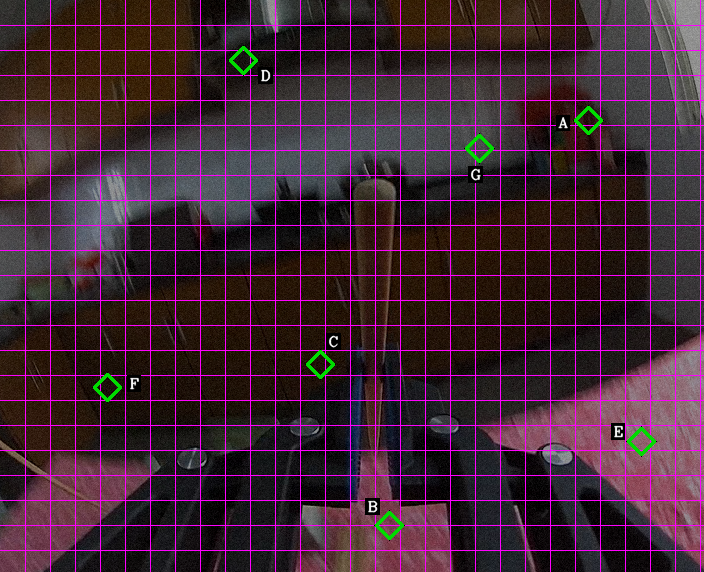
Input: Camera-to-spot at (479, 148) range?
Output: 1.81 meters
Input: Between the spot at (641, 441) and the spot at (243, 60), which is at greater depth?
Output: the spot at (243, 60)
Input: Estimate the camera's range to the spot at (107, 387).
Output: 1.50 meters
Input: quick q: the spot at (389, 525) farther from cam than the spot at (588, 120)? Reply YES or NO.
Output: NO
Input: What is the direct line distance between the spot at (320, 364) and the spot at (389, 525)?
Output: 1.19 meters
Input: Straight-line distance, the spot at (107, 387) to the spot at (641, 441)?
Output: 2.02 meters
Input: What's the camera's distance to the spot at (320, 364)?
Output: 1.50 meters
